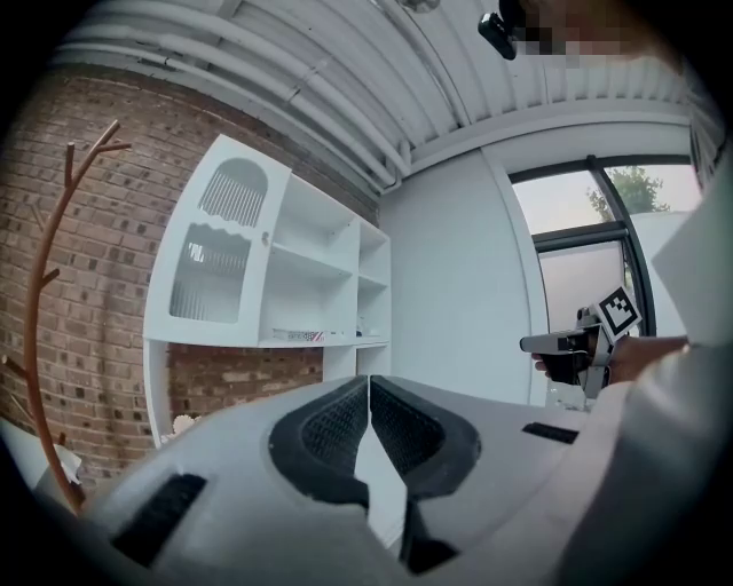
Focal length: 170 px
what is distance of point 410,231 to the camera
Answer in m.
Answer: Roughly 1.391 m.
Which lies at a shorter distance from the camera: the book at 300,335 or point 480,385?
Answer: The book at 300,335.
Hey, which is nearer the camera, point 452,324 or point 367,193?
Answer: Point 452,324.
